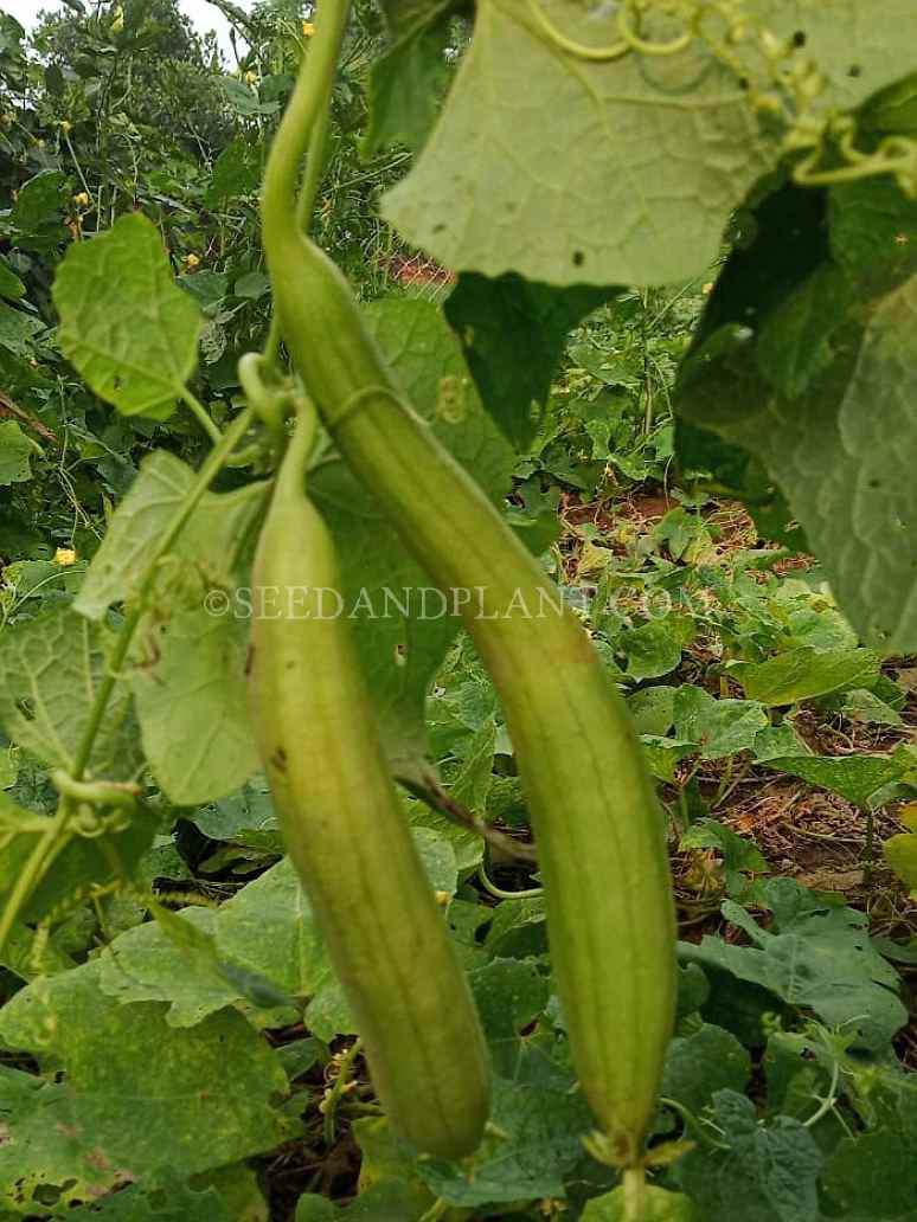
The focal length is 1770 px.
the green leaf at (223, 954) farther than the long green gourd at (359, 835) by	10 inches
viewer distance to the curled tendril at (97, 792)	27 inches
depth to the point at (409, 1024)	24 inches
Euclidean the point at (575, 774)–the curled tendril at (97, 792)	7 inches
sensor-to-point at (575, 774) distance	24 inches
